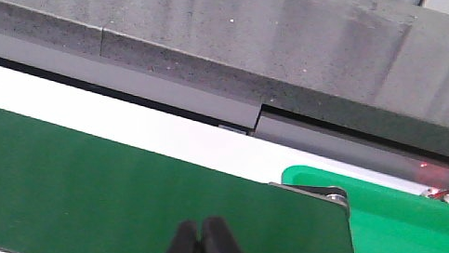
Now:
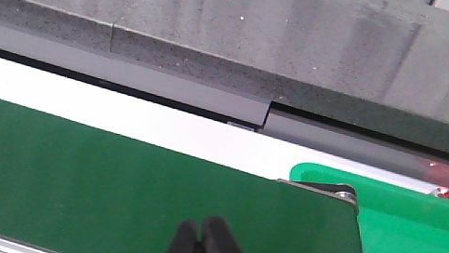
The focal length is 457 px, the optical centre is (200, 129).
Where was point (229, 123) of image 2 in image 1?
[220, 126]
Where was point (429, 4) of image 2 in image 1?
[418, 4]
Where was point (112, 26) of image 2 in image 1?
[101, 30]
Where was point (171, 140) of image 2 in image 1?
[163, 145]
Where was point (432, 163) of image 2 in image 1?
[423, 164]
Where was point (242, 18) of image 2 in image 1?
[232, 20]
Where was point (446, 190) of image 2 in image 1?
[437, 190]
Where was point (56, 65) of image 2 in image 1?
[47, 70]
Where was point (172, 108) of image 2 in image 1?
[164, 112]
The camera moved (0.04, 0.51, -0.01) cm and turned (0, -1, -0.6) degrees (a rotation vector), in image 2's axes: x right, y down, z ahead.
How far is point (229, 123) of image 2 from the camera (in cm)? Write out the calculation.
Match in image 1: (220, 126)
Lens distortion: small
Corrected for the turn = (220, 126) rotated by (0, 1, 0.6) degrees = (228, 126)
Shift in y = 126 − 123 = 3 px, too small to triangulate
Depth by eye ≈ 63.0 cm
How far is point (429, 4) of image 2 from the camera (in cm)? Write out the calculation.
Match in image 1: (418, 4)
Lens distortion: small
Corrected for the turn = (418, 4) rotated by (0, 1, 0.6) degrees = (429, 5)
Shift in y = 5 − 4 = 1 px, too small to triangulate
Depth by eye ≈ 108.1 cm
